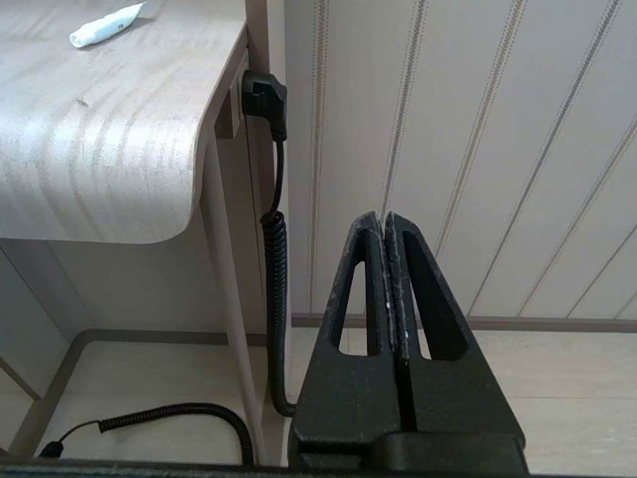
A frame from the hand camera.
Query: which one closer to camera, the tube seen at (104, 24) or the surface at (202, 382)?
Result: The tube seen at (104, 24)
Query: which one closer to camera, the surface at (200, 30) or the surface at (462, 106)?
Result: The surface at (200, 30)
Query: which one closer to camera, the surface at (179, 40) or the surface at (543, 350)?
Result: The surface at (179, 40)
